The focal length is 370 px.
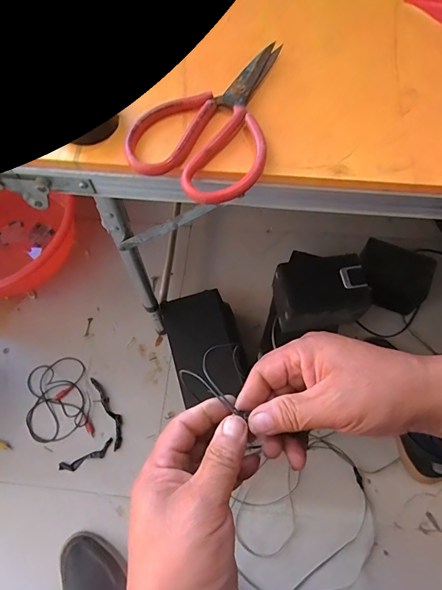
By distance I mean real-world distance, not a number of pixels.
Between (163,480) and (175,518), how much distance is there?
0.027 meters

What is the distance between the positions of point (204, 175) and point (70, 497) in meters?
0.660

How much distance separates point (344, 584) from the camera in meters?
0.642

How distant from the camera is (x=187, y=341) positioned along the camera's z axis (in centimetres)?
68.6

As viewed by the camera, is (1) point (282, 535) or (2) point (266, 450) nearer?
(2) point (266, 450)

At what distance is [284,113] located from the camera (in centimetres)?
33.4

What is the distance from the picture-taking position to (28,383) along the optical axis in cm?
77.1

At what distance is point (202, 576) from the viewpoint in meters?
0.197

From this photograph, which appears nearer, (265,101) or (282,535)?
(265,101)

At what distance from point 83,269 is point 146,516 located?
0.742 meters

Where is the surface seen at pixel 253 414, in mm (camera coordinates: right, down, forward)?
(23, 83, 257)

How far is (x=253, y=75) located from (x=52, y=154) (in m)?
0.191

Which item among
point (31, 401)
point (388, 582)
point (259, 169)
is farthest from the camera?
point (31, 401)

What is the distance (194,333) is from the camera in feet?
2.273

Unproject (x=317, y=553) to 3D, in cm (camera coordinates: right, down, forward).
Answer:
(17.3, 46.2, 66.3)

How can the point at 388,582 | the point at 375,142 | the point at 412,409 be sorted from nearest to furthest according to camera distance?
the point at 412,409
the point at 375,142
the point at 388,582

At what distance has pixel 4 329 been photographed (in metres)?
0.819

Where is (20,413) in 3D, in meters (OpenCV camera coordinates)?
(-0.406, 0.239, 0.751)

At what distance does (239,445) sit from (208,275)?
0.653 m

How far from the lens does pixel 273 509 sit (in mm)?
670

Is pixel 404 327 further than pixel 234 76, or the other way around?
pixel 404 327

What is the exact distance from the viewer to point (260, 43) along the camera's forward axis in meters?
0.359

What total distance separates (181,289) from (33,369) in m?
0.358
